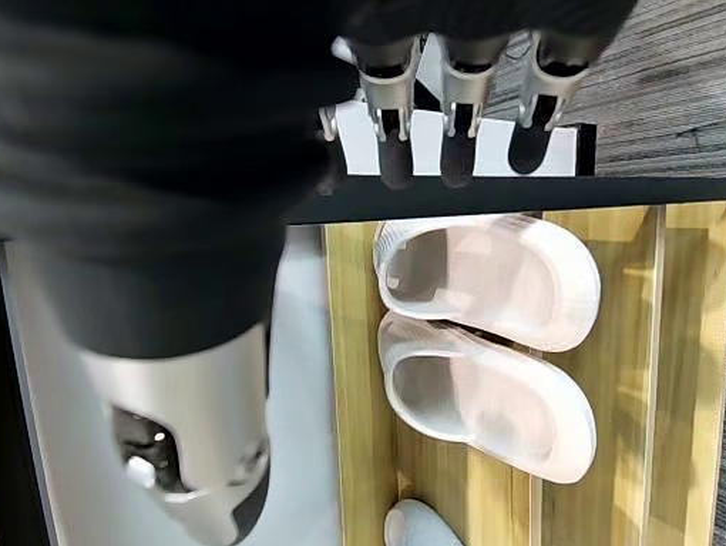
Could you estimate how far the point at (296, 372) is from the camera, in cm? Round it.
49

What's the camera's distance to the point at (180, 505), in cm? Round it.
7

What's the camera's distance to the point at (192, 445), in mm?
62

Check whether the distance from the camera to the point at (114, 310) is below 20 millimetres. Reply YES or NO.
NO.

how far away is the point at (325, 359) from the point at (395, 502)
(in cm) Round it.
18

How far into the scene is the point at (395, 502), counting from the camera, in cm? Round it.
51

